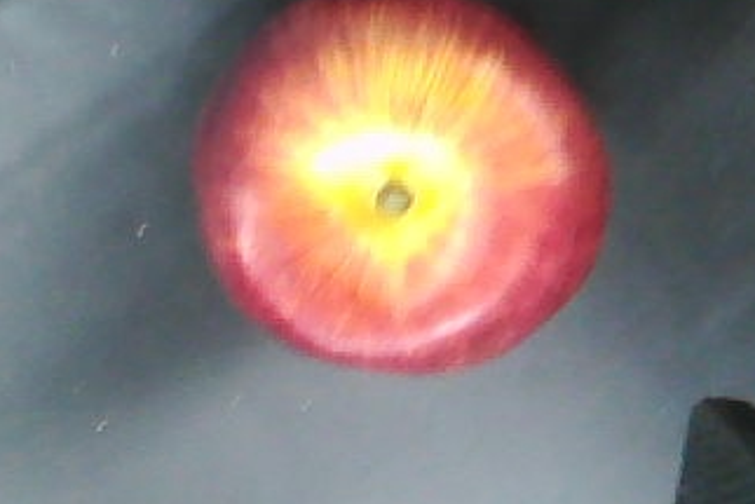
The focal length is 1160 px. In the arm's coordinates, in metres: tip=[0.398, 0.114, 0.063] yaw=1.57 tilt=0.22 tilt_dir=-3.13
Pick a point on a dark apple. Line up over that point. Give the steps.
Dark apple: pixel (404, 167)
Where the gripper would land: (331, 283)
Error right in the image ≈ 0.013 m
Error up in the image ≈ 0.021 m
Image right, in the arm's axes = (cos(yaw), sin(yaw)) = (cos(1.57), sin(1.57)) = (0.001, 1.000)
Image up, in the arm's axes = (-sin(yaw), cos(yaw)) = (-1.000, 0.001)
Move = error right × image right + error up × image up = 0.013 × (0.001, 1.000) + 0.021 × (-1.000, 0.001) = (-0.021, 0.013) m
Goal = tip + move = (0.398, 0.114) + (-0.021, 0.013) = (0.377, 0.127) m
Length of the move = √((-0.021)² + 0.013²) = 0.025 m
Lined up before the move (within 0.02 m)? 0.025 ≥ 0.02, so no
